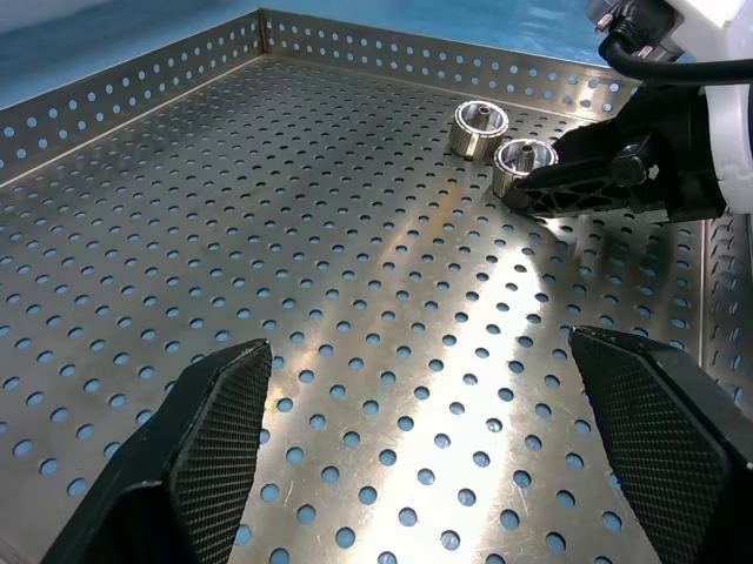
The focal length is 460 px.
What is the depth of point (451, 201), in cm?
30.8
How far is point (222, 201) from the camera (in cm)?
30.4
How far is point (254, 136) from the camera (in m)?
0.365
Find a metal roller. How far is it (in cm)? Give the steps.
Pixel: (479, 126)
Endpoints: (473, 158), (485, 101)
Size in pixels = sqrt((485 - 473)^2 + (158 - 101)^2) = 58 px
Actual size ≈ 4.4 cm
Depth = focal length * actual size / size in pixels = 460 * 4.4 / 58 = 34.9 cm
